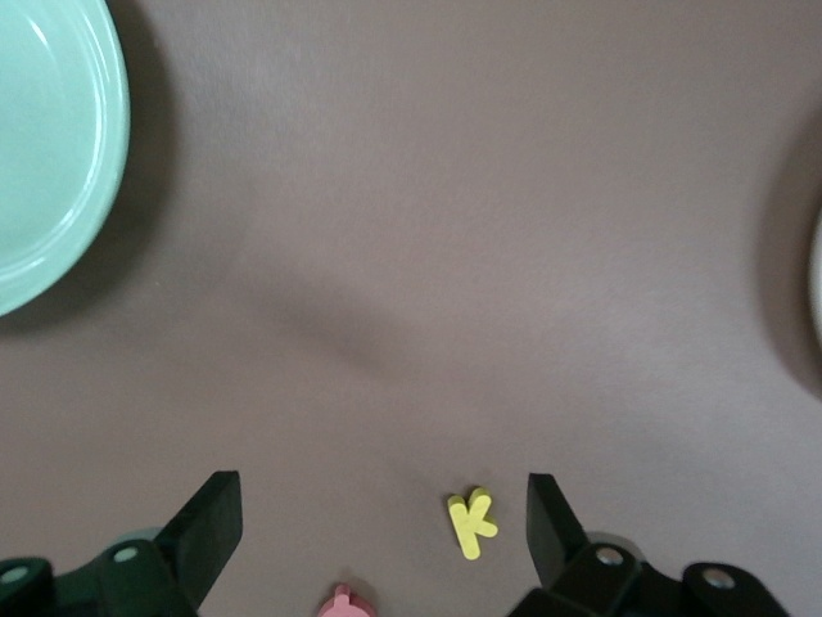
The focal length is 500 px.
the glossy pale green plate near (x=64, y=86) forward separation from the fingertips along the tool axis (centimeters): 6.8
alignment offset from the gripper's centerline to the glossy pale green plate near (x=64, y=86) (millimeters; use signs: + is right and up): -145, 157
